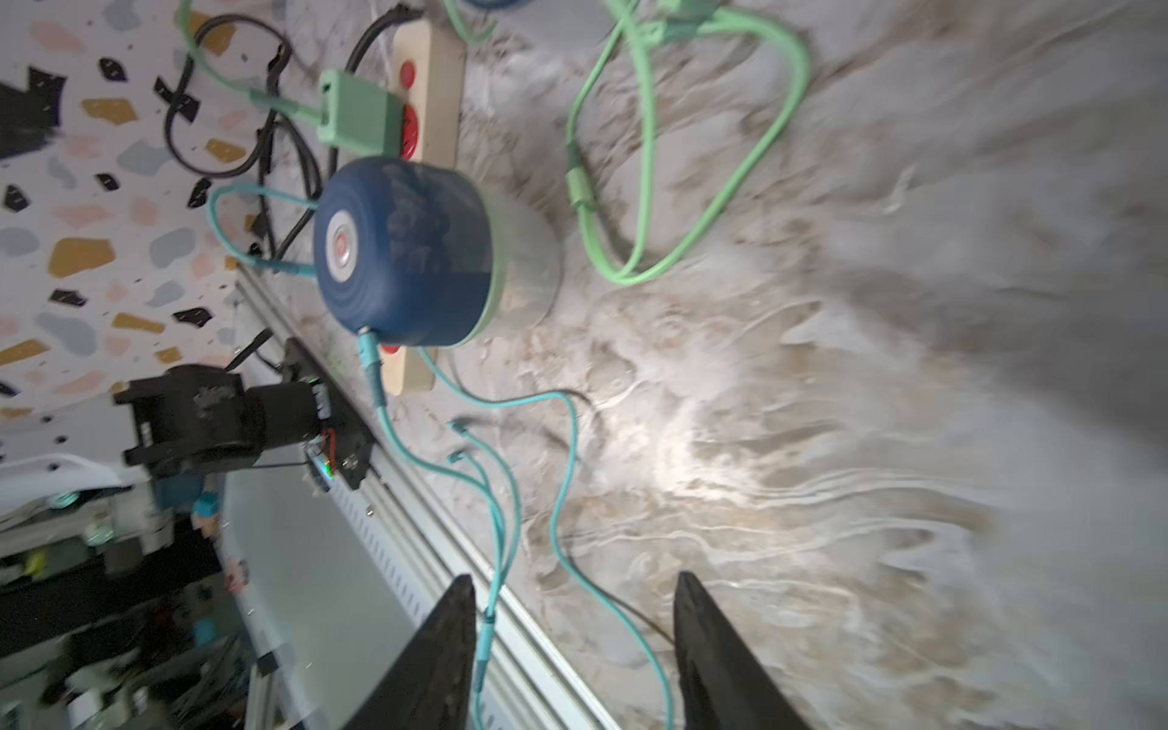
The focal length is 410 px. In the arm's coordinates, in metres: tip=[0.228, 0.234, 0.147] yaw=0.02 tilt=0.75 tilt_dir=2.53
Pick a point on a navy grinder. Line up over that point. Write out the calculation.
Navy grinder: at (405, 253)
Going straight down, the gripper lands at: (740, 462)
Error right in the image ≈ -0.106 m
Error up in the image ≈ 0.089 m
Image right, in the arm's axes = (cos(yaw), sin(yaw)) = (cos(0.02), sin(0.02)) = (1.000, 0.020)
Image up, in the arm's axes = (-sin(yaw), cos(yaw)) = (-0.020, 1.000)
Move = error right × image right + error up × image up = -0.106 × (1.000, 0.020) + 0.089 × (-0.020, 1.000) = (-0.108, 0.087) m
Goal = tip + move = (0.228, 0.234) + (-0.108, 0.087) = (0.120, 0.321) m
Distance to move = √((-0.108)² + 0.087²) = 0.139 m
Lined up before the move (within 0.02 m)? 0.139 ≥ 0.02, so no
